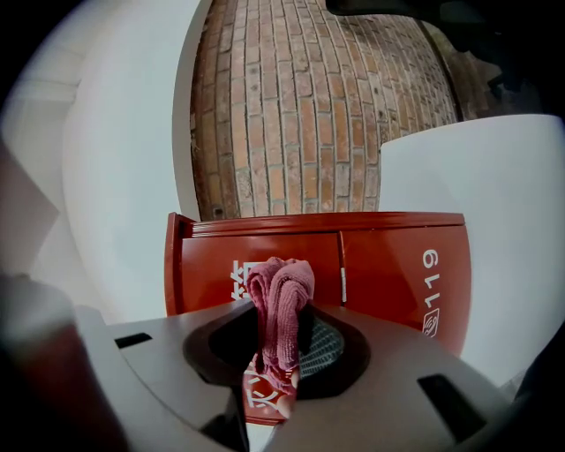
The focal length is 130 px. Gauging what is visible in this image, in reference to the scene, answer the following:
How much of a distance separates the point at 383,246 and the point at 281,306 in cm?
13.7

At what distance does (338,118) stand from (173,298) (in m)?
0.631

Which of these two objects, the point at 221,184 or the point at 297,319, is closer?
the point at 297,319

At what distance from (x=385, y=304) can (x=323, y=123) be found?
20.67 inches

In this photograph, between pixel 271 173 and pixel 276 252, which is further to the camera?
pixel 271 173

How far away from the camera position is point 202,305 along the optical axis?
130 millimetres

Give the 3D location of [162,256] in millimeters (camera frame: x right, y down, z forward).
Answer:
(-437, 93, 398)

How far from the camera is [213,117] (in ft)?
1.215

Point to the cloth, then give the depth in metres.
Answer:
(280, 305), 0.079 metres

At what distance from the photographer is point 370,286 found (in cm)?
12.7

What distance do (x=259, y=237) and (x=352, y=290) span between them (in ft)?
0.385

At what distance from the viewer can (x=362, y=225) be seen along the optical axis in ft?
0.460

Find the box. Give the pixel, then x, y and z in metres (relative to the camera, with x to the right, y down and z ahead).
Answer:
(380, 266), at (0.117, 0.040, 0.130)

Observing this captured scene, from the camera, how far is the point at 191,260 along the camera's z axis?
0.461 ft

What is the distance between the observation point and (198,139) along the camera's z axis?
1.300 feet

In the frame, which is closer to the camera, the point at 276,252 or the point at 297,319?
the point at 297,319

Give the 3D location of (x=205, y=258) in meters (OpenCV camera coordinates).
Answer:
(-0.086, 0.031, 0.140)

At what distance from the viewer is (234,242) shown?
0.468ft

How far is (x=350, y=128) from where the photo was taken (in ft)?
1.217
